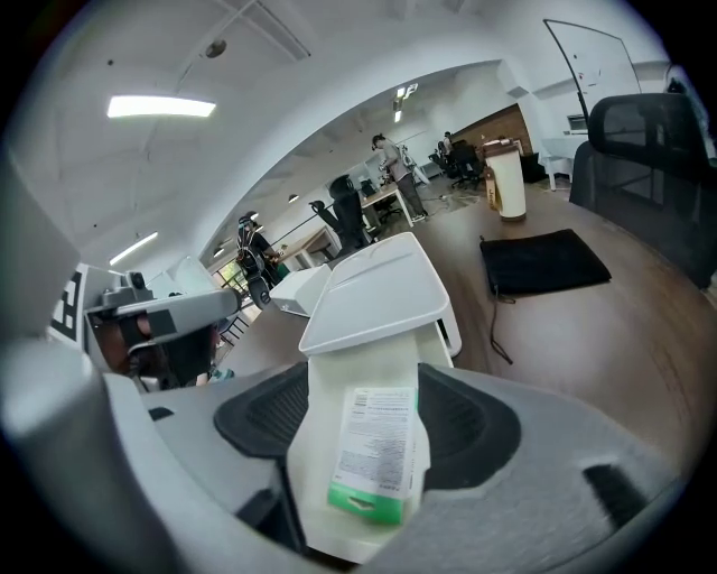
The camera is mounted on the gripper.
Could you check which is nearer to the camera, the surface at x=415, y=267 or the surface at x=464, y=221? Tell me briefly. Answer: The surface at x=415, y=267, it seems.
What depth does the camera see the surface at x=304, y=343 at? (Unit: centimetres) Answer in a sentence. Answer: The surface at x=304, y=343 sits about 22.1 cm away.
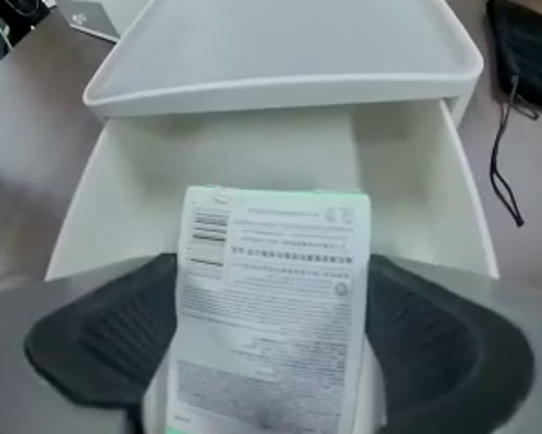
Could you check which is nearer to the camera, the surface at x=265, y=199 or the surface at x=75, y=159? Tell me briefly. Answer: The surface at x=265, y=199, it seems.
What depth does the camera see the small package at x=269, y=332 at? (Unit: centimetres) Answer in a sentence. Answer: The small package at x=269, y=332 sits about 10.0 cm away.
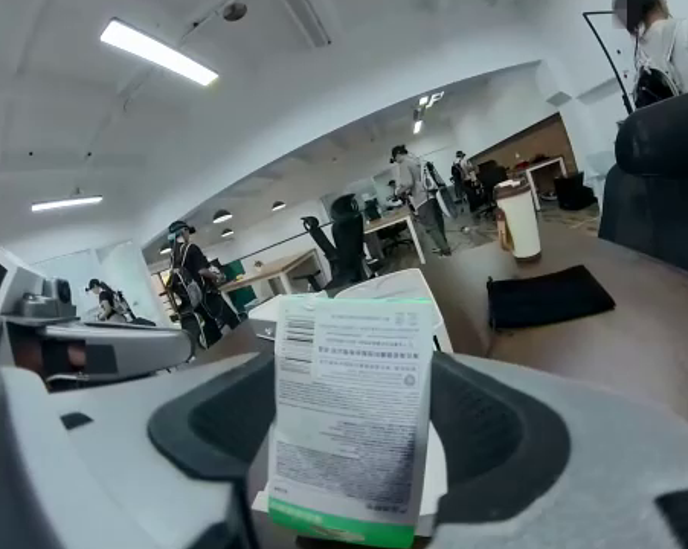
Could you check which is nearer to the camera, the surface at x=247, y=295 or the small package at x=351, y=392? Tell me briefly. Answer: The small package at x=351, y=392, it seems.
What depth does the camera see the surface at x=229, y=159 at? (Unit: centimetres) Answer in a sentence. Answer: The surface at x=229, y=159 sits about 305.1 cm away.
